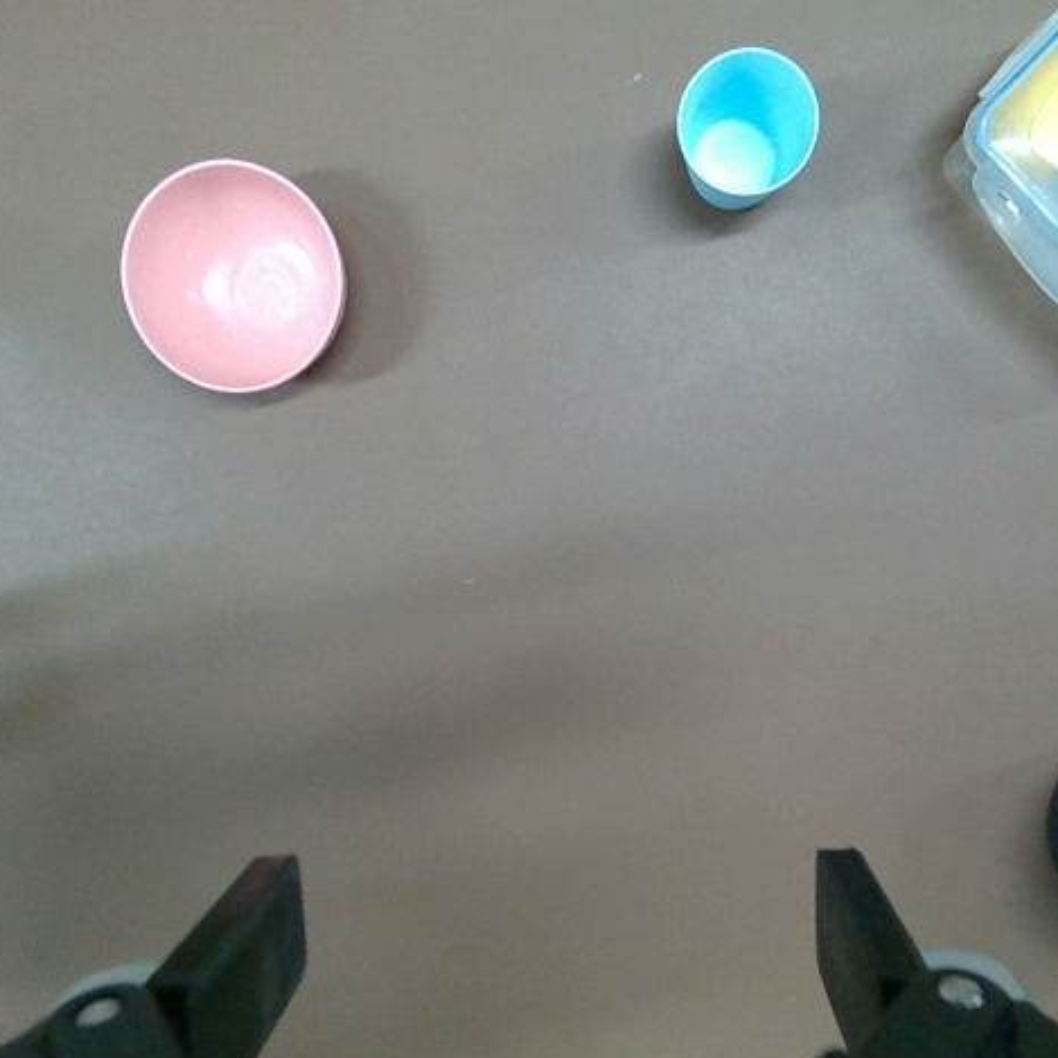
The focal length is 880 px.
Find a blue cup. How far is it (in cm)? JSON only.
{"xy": [747, 118], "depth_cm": 53.5}
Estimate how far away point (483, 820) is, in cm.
62.3
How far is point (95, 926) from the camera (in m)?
0.649
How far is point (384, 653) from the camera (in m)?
0.607
